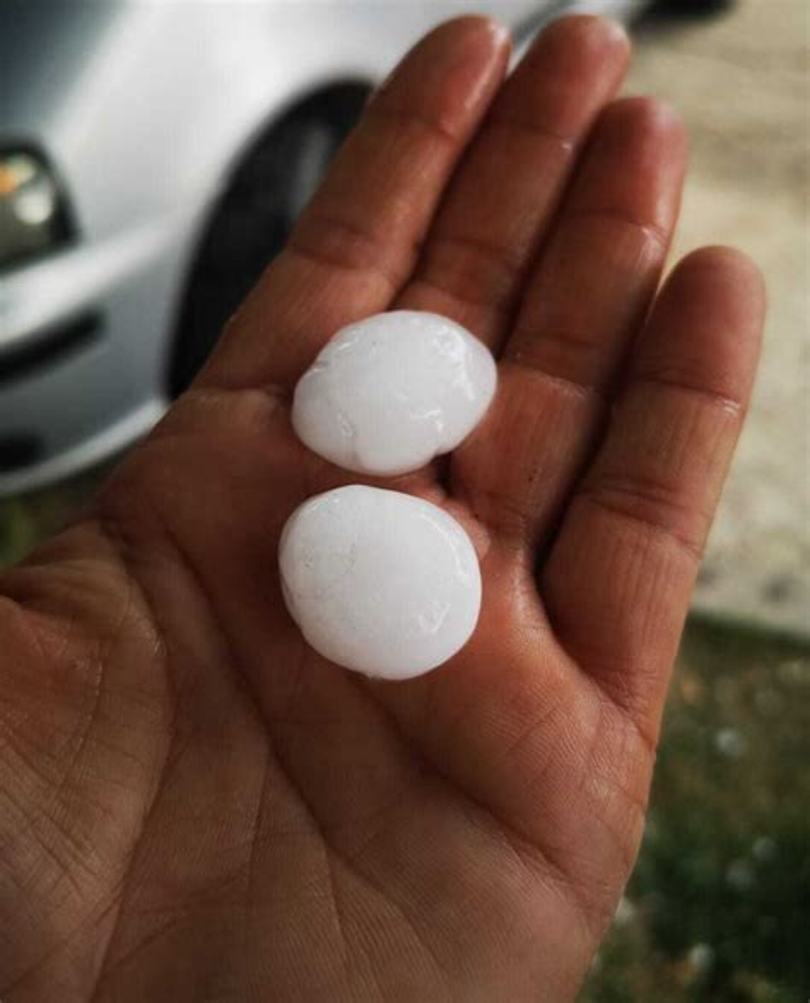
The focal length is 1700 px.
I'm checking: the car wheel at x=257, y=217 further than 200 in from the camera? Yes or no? no
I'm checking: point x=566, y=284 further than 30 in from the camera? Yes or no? yes
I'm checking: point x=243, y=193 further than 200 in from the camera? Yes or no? no
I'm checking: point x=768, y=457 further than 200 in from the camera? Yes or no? no
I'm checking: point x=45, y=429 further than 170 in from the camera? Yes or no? no
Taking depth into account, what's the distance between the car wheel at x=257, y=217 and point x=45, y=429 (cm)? about 43.3 cm
